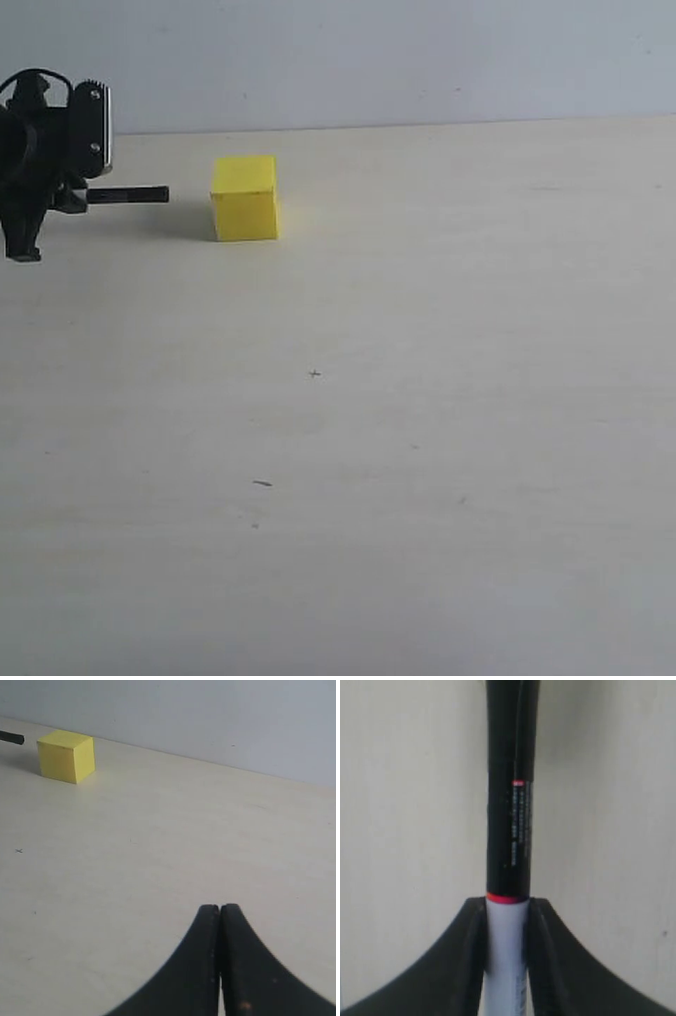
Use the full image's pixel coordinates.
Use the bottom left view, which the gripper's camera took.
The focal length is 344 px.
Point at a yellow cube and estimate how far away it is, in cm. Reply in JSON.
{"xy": [66, 755], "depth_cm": 47.3}
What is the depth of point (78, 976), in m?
0.261
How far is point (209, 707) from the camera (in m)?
0.560
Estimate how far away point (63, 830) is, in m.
0.402
